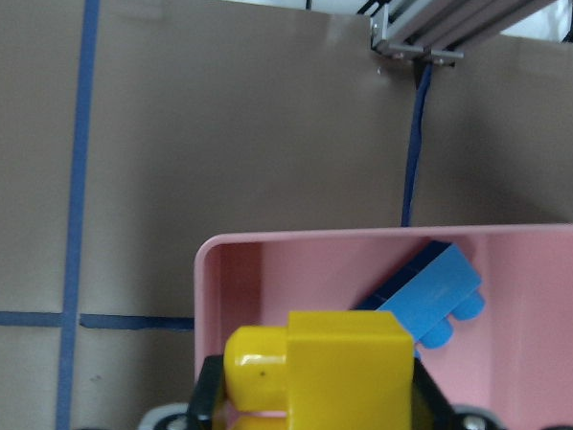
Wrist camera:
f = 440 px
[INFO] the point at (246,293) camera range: 33.0 centimeters
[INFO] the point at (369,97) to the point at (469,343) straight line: 21.1 centimeters
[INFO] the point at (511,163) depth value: 35.9 centimeters
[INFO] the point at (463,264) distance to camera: 31.8 centimeters
